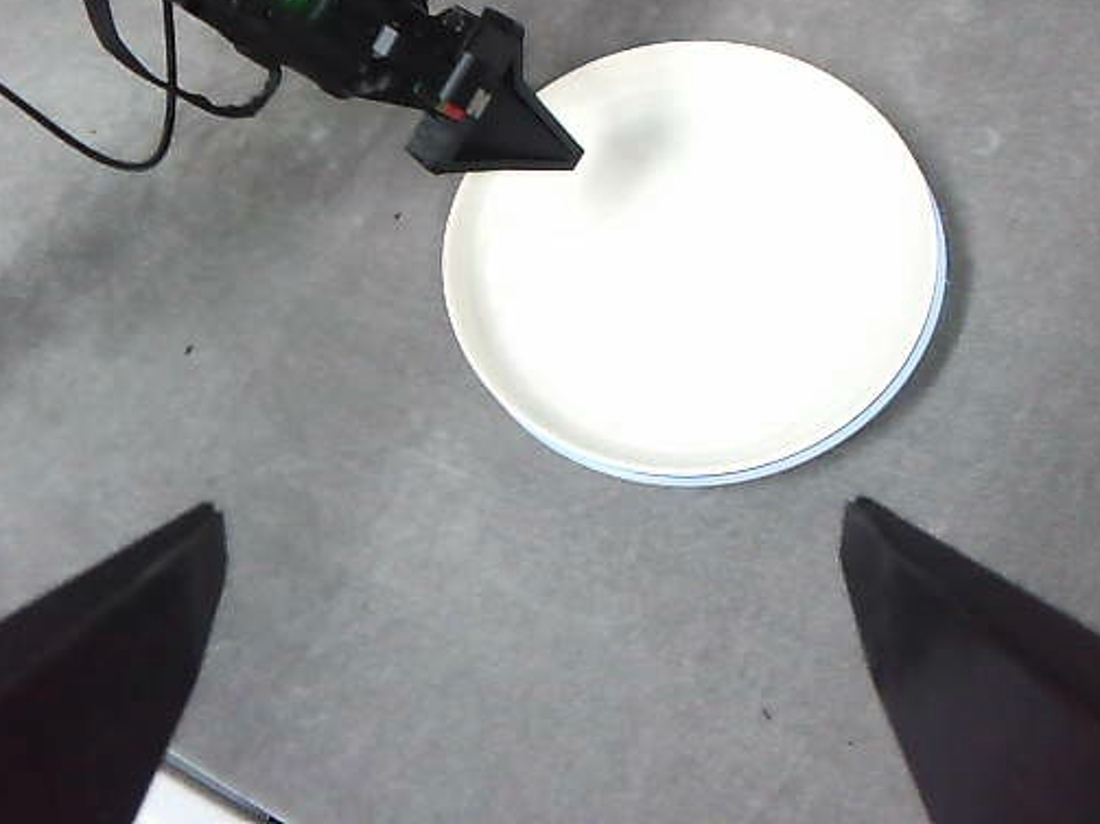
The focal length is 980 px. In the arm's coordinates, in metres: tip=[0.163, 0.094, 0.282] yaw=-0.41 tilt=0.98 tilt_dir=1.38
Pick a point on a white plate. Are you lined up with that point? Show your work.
White plate: at (692, 259)
Where the gripper would land if lowered straight down: (767, 790)
Error right in the image ≈ -0.005 m
Error up in the image ≈ 0.208 m
Image right, in the arm's axes = (cos(yaw), sin(yaw)) = (cos(-0.41), sin(-0.41)) = (0.917, -0.399)
Image up, in the arm's axes = (-sin(yaw), cos(yaw)) = (0.399, 0.917)
Move = error right × image right + error up × image up = -0.005 × (0.917, -0.399) + 0.208 × (0.399, 0.917) = (0.078, 0.193) m
Target = tip + move = (0.163, 0.094) + (0.078, 0.193) = (0.241, 0.287) m
Length of the move = √(0.078² + 0.193²) = 0.208 m
Lined up (within 0.02 m)? 0.208 ≥ 0.02, so no
